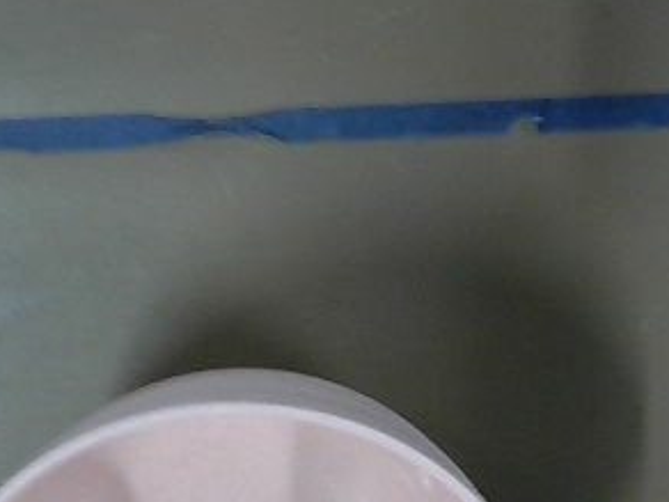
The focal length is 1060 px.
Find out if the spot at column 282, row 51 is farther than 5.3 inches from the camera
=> yes
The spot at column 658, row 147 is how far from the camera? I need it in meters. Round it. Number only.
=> 0.26
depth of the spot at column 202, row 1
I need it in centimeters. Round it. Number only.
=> 25
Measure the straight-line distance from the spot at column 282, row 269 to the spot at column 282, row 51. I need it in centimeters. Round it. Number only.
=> 6
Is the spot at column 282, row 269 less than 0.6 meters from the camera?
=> yes
